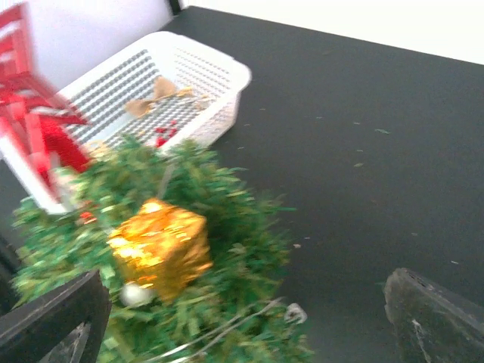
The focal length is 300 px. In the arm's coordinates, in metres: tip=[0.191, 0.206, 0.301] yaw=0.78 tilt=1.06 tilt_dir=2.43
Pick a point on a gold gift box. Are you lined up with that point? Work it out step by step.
Gold gift box: pixel (160, 246)
Spot straight below the gripper: (266, 325)
Gap right in the image ≈ -0.038 m
Gap up in the image ≈ 0.021 m
Image right, in the arm's axes = (cos(yaw), sin(yaw)) = (cos(0.78), sin(0.78)) = (0.711, 0.703)
Image up, in the arm's axes = (-sin(yaw), cos(yaw)) = (-0.703, 0.711)
Move = gap right * image right + gap up * image up = -0.038 * (0.711, 0.703) + 0.021 * (-0.703, 0.711) = (-0.042, -0.012) m
Target = tip + move = (0.191, 0.206) + (-0.042, -0.012) = (0.149, 0.194) m
Length of the move = sqrt((-0.042)^2 + (-0.012)^2) = 0.044 m
Lined up (within 0.02 m)? 0.044 >= 0.02, so no
